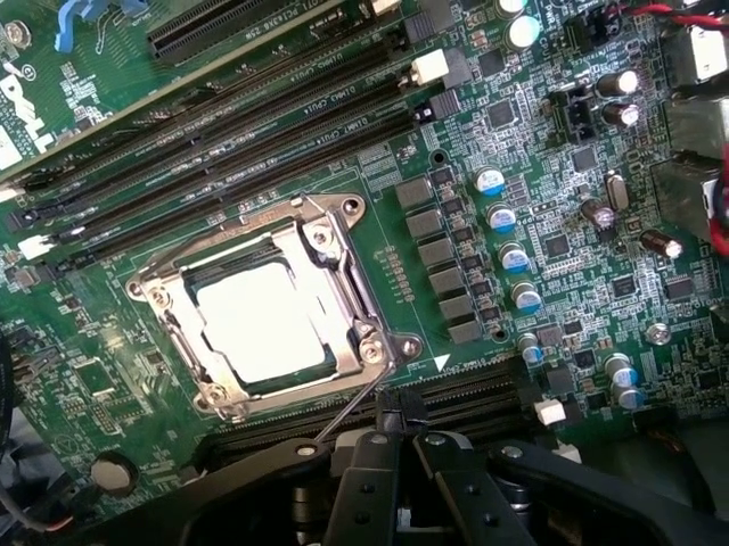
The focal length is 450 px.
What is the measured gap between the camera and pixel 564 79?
130 mm

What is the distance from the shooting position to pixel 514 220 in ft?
0.45

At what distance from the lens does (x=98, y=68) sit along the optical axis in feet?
0.49

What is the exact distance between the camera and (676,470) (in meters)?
0.15

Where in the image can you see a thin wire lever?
(347, 407)

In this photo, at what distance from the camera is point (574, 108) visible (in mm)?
126

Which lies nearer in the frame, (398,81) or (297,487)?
(297,487)

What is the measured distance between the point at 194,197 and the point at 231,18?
60mm

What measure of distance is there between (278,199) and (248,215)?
0.01 metres

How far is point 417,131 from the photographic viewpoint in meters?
0.14

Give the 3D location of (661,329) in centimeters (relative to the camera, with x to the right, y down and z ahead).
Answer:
(10.1, 1.7, 15.1)

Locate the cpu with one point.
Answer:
(268, 323)

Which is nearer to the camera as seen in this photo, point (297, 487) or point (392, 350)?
point (297, 487)

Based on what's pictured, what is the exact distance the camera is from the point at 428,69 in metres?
0.12

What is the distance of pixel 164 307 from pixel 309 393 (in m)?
0.07

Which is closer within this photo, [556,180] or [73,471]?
[556,180]

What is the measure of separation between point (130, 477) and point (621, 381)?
8.60 inches

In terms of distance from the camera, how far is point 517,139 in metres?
0.14

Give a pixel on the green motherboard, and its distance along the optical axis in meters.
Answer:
(548,226), 0.146 meters

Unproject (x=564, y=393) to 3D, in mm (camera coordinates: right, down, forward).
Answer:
(73, 42, 162)
